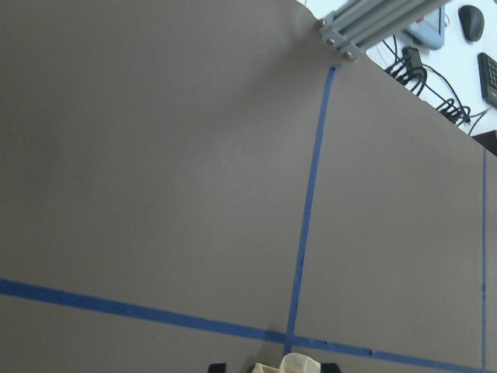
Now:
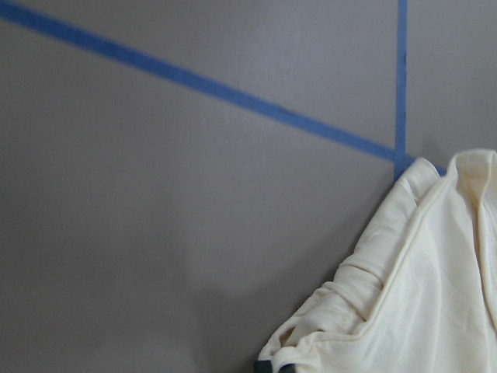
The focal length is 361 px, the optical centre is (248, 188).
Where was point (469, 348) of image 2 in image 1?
out of view
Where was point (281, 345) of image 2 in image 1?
out of view
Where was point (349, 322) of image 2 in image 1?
out of view
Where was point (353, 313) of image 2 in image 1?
out of view
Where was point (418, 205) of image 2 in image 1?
out of view
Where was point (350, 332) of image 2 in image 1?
out of view
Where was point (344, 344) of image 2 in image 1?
out of view
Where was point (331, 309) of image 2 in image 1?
out of view
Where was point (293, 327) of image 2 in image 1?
out of view
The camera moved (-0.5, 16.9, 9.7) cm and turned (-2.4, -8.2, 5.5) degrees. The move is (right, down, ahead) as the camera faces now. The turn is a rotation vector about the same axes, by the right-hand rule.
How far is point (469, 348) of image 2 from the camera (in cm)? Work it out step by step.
In image 1: out of view, so can't triangulate
Depth by eye ≈ 25.3 cm
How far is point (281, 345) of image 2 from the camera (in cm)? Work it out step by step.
In image 1: out of view, so can't triangulate
Depth by eye ≈ 20.2 cm
